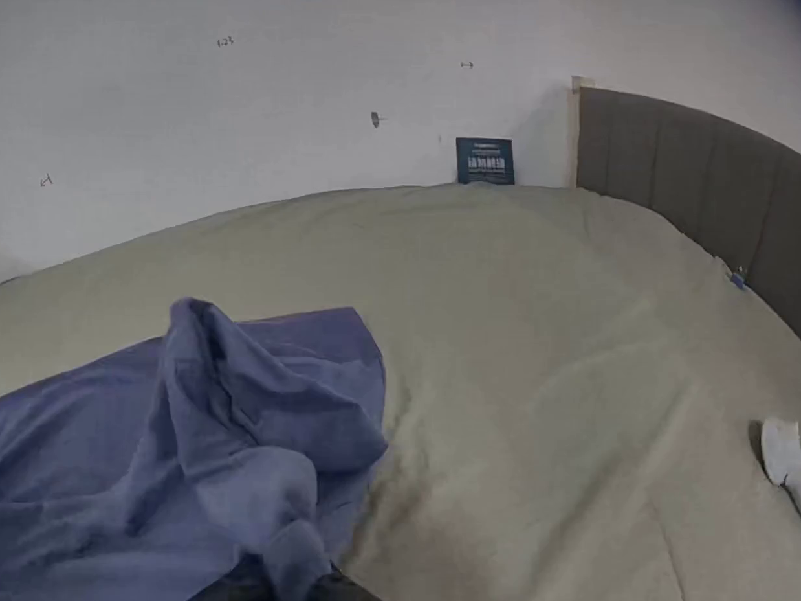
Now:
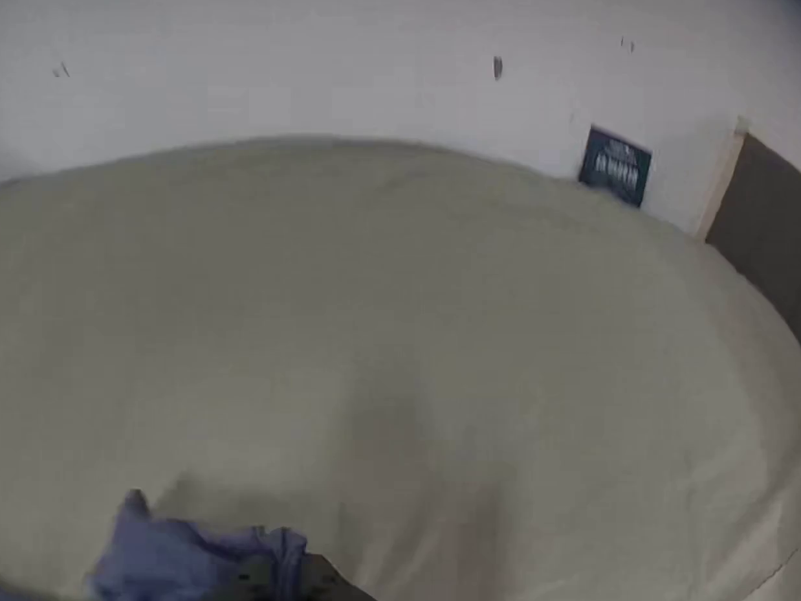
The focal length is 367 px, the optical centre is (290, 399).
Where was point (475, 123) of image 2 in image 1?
[368, 165]
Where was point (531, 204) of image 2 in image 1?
[413, 206]
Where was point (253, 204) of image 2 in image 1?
[226, 250]
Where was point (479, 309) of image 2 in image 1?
[377, 262]
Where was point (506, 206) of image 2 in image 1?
[394, 212]
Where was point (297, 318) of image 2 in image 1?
[272, 290]
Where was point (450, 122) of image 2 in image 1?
[350, 170]
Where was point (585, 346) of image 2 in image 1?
[450, 262]
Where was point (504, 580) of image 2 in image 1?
[421, 355]
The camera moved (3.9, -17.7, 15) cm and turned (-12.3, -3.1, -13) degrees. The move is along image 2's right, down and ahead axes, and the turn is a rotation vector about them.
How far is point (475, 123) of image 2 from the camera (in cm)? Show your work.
Same point in image 1: (368, 165)
Lens distortion: too large to triangulate
Estimated depth ~ 54.2 cm
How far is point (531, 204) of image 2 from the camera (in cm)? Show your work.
Same point in image 1: (413, 206)
Lens distortion: too large to triangulate
Estimated depth ~ 40.2 cm
